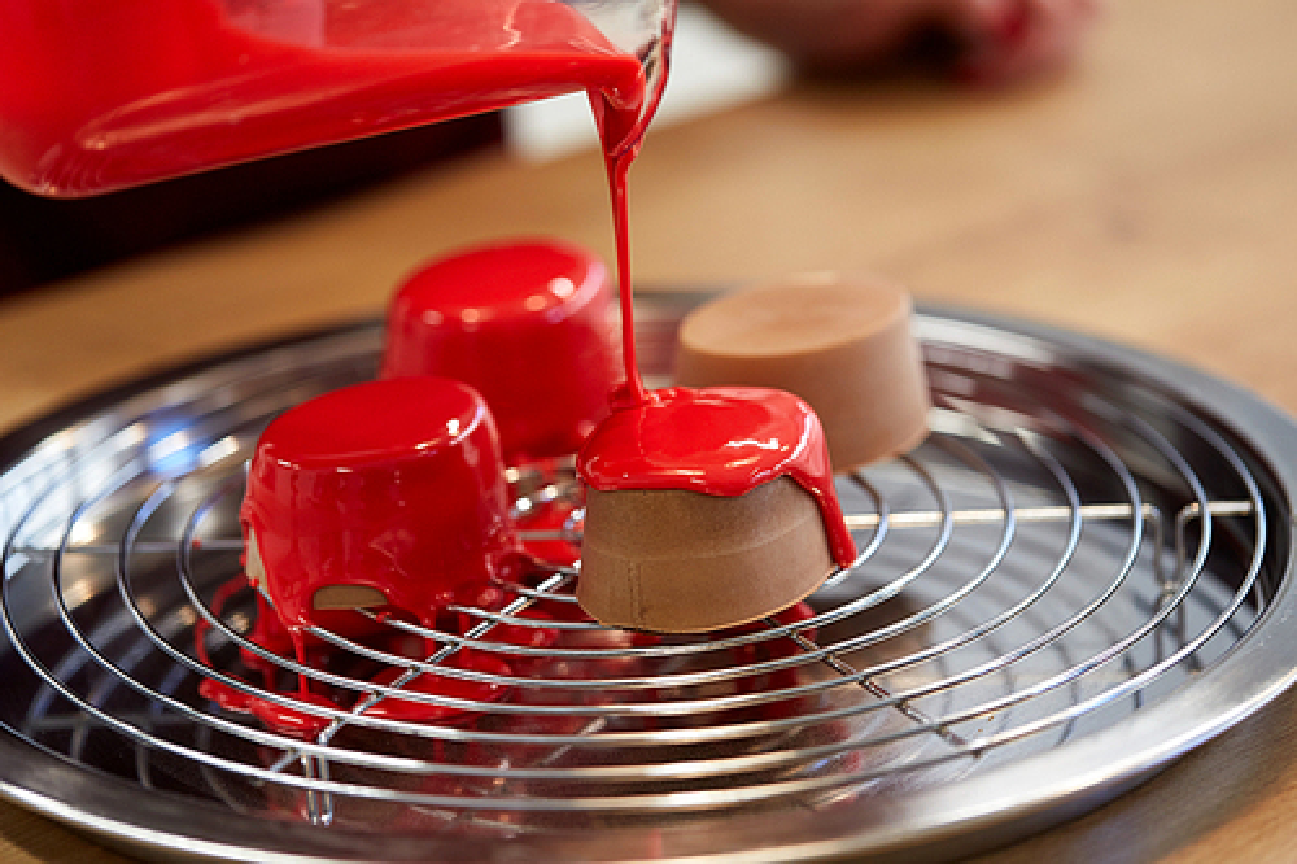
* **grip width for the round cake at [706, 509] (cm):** 7
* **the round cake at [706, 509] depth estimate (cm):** 57
